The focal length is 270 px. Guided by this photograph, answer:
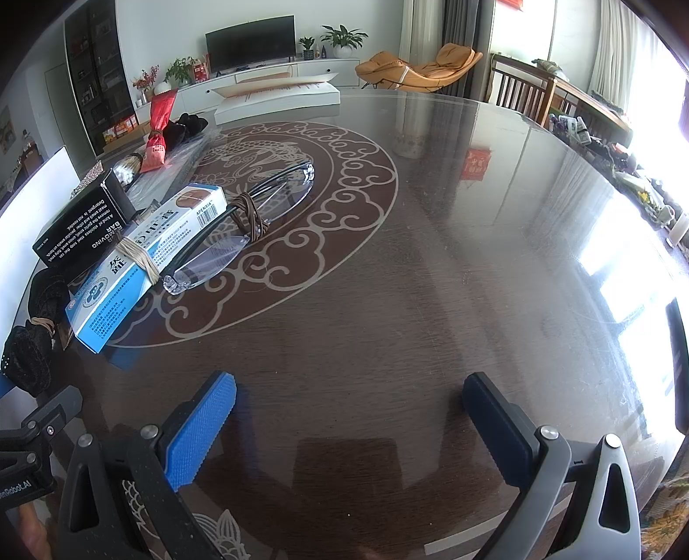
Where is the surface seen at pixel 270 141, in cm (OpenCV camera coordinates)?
(-8.8, -16.5, 28.2)

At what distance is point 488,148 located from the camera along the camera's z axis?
0.290 metres

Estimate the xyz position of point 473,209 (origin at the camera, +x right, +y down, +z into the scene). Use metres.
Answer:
(0.104, -0.058, 0.196)

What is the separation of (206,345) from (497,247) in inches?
7.70

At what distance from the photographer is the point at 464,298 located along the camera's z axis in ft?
0.467

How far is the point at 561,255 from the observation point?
168 millimetres

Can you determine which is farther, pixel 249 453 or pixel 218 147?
pixel 218 147

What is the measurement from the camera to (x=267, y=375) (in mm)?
117

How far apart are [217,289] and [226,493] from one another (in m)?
0.112

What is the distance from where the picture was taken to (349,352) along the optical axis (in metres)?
0.124

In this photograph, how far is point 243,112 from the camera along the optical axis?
1.168ft

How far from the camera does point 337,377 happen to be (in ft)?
0.382

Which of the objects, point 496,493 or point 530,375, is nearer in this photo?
point 496,493

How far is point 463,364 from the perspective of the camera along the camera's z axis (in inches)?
4.66

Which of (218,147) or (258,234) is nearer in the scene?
(258,234)

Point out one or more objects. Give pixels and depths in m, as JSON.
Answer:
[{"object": "table", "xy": [431, 302], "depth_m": 0.141}]

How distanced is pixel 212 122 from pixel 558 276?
1.708 feet

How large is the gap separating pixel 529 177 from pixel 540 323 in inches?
8.60
